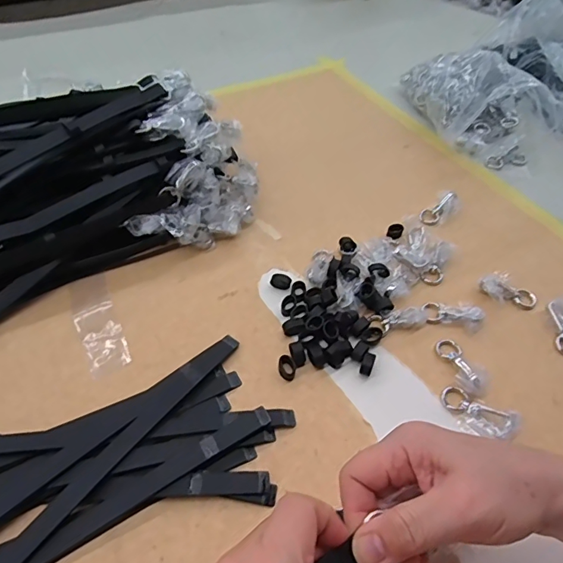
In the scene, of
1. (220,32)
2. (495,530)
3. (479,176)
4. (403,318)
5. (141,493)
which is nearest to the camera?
(495,530)

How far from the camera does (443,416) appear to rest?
37.3 centimetres

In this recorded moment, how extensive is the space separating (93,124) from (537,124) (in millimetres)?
599

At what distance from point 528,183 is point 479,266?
197 millimetres

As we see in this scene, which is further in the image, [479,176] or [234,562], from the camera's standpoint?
[479,176]

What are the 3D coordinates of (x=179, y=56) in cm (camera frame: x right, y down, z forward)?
(-19.7, -43.4, 86.4)

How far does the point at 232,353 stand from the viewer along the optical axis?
1.325 ft

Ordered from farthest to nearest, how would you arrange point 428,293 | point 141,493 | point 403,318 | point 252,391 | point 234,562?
1. point 428,293
2. point 403,318
3. point 252,391
4. point 141,493
5. point 234,562

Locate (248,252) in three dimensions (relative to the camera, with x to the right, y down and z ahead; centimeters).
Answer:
(-3.6, -3.2, 49.3)

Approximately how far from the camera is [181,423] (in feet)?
1.163

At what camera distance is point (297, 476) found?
0.337m

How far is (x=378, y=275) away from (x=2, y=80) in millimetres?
678

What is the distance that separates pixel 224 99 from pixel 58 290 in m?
0.428

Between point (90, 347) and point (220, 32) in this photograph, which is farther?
point (220, 32)

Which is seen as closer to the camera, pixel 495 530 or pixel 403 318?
pixel 495 530

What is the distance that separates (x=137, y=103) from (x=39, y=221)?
0.167 metres

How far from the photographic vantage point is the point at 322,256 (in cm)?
48.6

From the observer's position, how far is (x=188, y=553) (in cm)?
30.4

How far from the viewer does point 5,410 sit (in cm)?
36.3

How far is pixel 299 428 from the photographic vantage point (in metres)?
0.363

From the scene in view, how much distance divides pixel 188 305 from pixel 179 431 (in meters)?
0.134

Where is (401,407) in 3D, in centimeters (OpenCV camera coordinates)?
(10.1, 10.6, 37.7)

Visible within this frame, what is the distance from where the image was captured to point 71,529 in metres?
0.310
